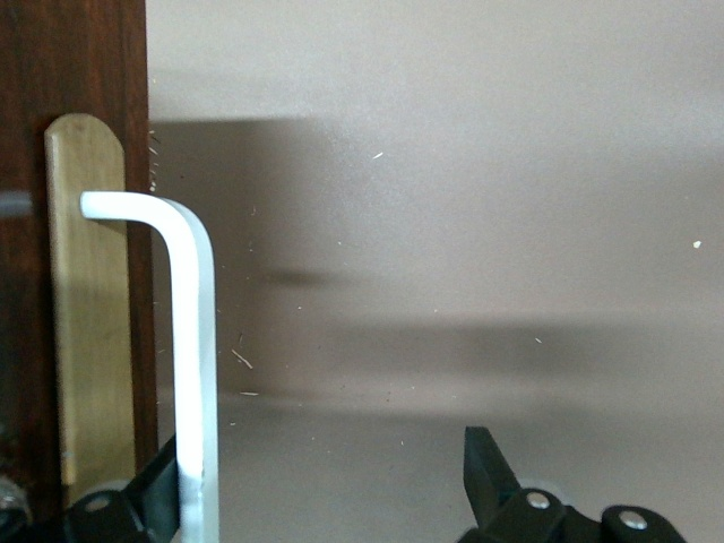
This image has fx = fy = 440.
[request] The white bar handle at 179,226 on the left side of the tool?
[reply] Yes
